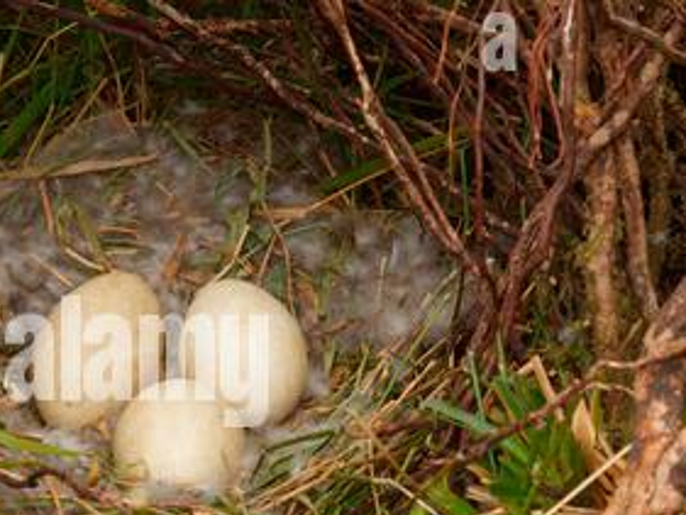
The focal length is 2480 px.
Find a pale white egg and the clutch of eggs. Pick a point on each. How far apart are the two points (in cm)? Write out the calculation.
Pale white egg: pixel (96, 350), depth ≈ 84.4 cm
Clutch of eggs: pixel (174, 408), depth ≈ 81.1 cm
Gap in the image plane ≈ 3.3 cm
Depth gap = 84.4 − 81.1 = 3.3 cm
Total distance = √(gap in the image plane² + depth gap²) = √(3.3² + 3.3²) = 4.7 cm
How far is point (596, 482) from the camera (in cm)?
73.6
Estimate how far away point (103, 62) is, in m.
0.912
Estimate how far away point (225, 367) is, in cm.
83.7
